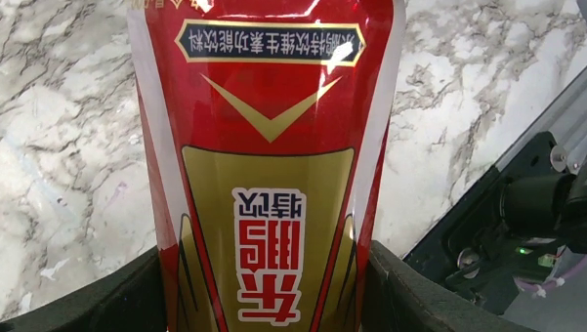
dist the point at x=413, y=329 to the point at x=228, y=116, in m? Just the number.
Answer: 0.058
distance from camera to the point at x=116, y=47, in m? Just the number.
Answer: 0.289
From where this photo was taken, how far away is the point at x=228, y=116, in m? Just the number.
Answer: 0.092
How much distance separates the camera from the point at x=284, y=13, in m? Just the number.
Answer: 0.088
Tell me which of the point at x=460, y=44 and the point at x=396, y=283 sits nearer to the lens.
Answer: point at x=396, y=283
